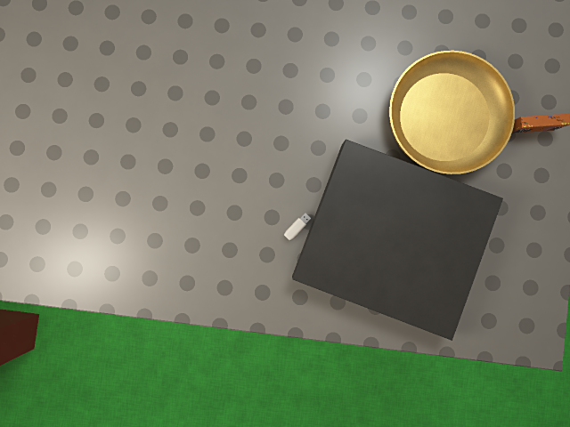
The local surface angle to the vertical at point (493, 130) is 58°.
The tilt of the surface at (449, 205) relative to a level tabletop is 0°.
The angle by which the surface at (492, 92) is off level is 36°.
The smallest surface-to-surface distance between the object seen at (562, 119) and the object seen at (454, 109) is 0.6cm.
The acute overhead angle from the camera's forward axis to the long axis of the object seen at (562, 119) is 87°.
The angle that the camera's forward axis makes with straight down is 2°.
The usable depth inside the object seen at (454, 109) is 2.3cm.
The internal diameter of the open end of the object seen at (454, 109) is 17.5cm.
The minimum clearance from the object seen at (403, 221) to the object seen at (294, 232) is 0.4cm.
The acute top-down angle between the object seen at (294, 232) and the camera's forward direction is 44°.
